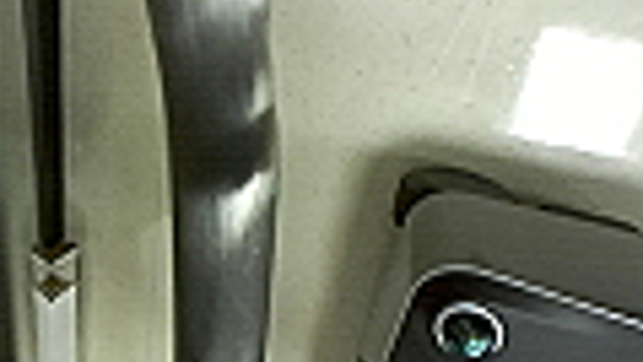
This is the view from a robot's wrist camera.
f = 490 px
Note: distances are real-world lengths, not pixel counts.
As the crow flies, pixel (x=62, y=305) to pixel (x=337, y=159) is 53.0 centimeters.
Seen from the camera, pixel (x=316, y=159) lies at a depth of 70.4 centimeters.
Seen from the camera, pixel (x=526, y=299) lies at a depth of 39.7 centimeters.
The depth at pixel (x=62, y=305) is 79.3 centimeters.
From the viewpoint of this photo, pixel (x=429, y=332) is 42.9 centimeters away.
